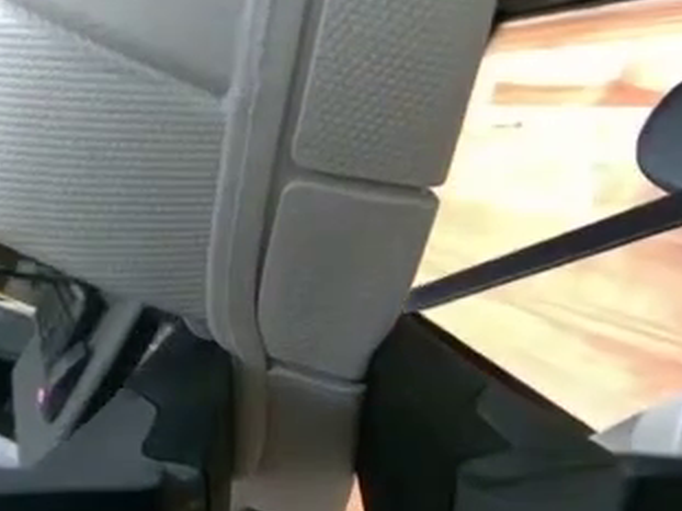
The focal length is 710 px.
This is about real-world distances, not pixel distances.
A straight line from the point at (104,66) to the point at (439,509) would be 6.2 centimeters long.
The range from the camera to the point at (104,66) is 8.1 centimeters.
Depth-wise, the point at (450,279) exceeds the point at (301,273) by 17.3 centimeters.
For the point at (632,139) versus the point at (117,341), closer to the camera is the point at (632,139).
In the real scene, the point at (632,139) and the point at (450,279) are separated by 29.6 centimeters, point to point.
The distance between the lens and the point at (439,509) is 7.6 centimeters.
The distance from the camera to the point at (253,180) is 8.5 centimeters.
